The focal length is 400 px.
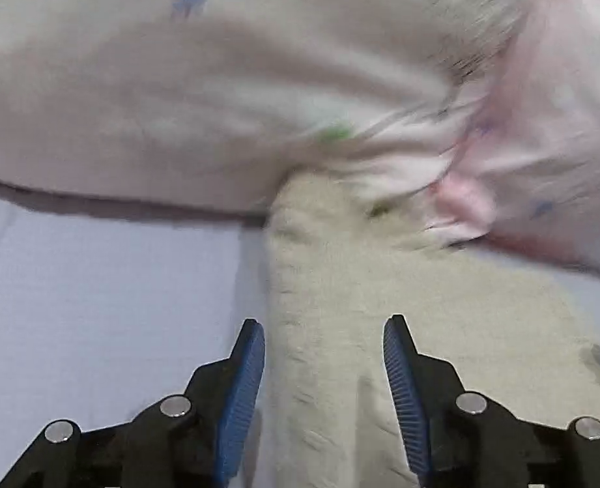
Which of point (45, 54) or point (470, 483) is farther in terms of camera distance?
point (45, 54)

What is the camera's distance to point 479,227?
276 mm

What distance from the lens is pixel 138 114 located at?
0.615 feet

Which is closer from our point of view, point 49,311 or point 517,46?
point 49,311

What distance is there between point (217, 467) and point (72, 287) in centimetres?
13.7

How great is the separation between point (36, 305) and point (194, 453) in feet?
0.430

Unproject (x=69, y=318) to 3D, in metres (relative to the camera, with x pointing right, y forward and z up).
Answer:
(-0.106, 0.159, -0.034)

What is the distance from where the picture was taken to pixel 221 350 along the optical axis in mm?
182

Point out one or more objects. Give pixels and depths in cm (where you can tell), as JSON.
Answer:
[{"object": "small beige fuzzy garment", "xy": [335, 391]}, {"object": "white-pink pillow", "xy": [199, 19], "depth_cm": 16.3}, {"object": "pale lilac bed sheet", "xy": [3, 300], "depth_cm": 14.7}]

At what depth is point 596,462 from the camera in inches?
2.10

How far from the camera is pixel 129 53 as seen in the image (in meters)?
0.166

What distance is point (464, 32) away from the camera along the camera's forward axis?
0.212 meters

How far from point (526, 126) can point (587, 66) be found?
76 millimetres

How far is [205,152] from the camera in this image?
0.693 ft

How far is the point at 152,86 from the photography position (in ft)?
0.594

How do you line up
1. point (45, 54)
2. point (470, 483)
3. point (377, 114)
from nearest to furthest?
1. point (470, 483)
2. point (45, 54)
3. point (377, 114)

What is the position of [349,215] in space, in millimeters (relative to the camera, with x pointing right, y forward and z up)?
(28, 229, 16)

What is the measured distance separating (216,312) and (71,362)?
0.076m
